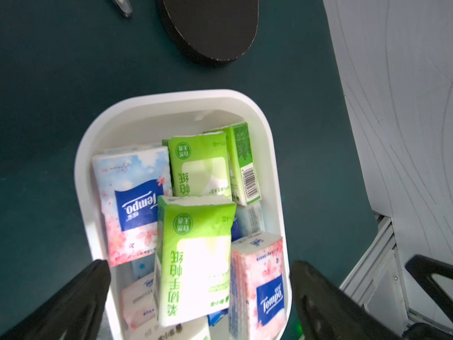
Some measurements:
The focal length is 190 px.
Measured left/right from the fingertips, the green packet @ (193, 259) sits 0.5 centimeters left.
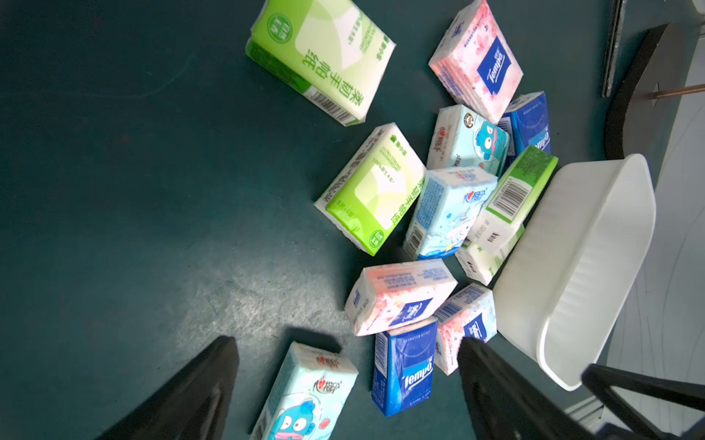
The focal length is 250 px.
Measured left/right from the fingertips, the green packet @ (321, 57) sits 1.6 centimeters left.
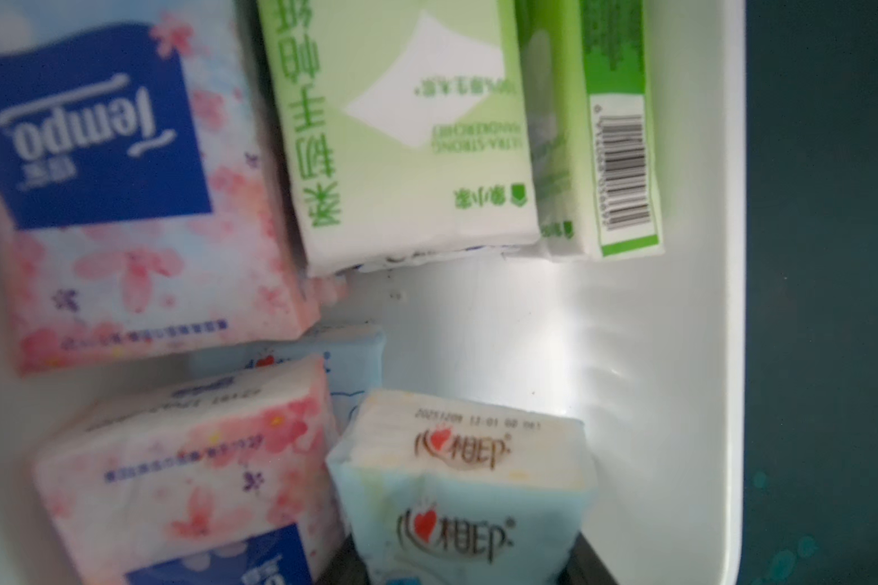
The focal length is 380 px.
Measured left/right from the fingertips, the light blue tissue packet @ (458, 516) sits 0.2 centimeters left.
